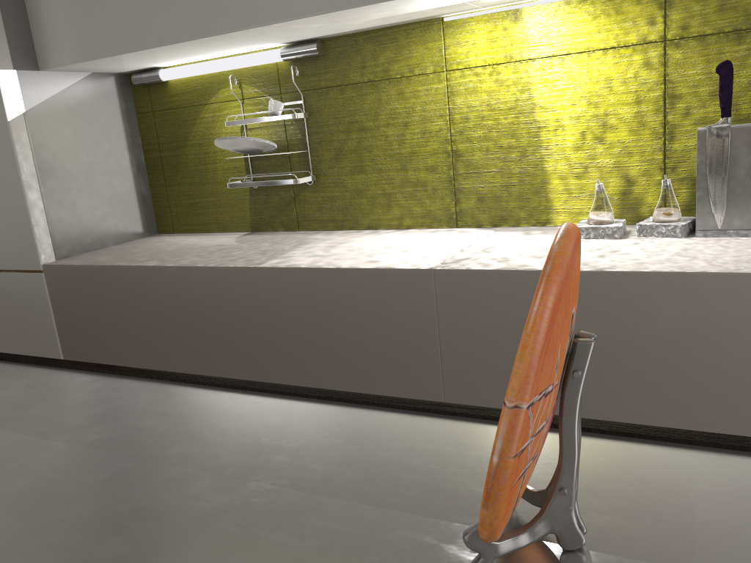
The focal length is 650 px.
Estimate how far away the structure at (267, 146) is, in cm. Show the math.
Opposite edges: (292, 65), (292, 185)
True size: about 35.4 cm
Size in pixels = 185 - 65 = 120 px
Distance = focal length * true size / size in pixels = 650 * 35.4 / 120 = 191.8 cm
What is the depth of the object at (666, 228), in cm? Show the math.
Opposite edges: (636, 227), (695, 227)
True size: about 13.0 cm
Size in pixels = 695 - 636 = 59 px
Distance = focal length * true size / size in pixels = 650 * 13.0 / 59 = 143.2 cm
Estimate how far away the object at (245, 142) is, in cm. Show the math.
Opposite edges: (214, 144), (276, 144)
True size: about 18.3 cm
Size in pixels = 276 - 214 = 62 px
Distance = focal length * true size / size in pixels = 650 * 18.3 / 62 = 191.9 cm
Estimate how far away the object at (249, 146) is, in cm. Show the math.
Opposite edges: (214, 140), (276, 148)
True size: about 18.5 cm
Size in pixels = sqrt((276 - 214)^2 + (148 - 140)^2) = 63 px
Distance = focal length * true size / size in pixels = 650 * 18.5 / 63 = 190.9 cm
